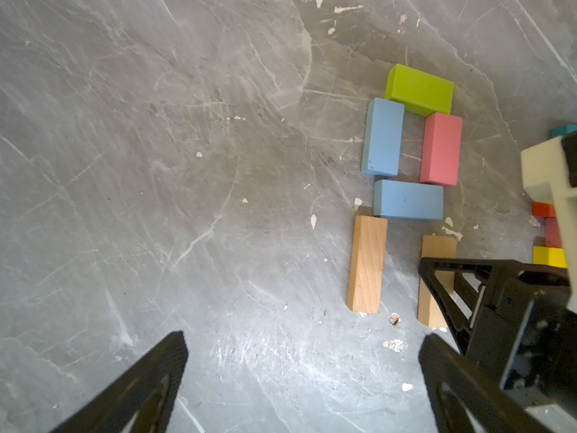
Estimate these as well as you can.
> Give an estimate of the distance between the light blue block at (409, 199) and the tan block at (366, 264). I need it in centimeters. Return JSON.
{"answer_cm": 6.6}
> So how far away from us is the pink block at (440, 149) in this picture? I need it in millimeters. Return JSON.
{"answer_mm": 212}
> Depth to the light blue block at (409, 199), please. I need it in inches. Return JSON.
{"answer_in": 8.2}
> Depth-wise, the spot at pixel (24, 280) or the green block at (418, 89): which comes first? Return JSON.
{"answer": "spot at pixel (24, 280)"}
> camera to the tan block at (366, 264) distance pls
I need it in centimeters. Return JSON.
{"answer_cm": 20.2}
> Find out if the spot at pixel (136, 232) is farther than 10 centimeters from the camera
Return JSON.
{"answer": true}
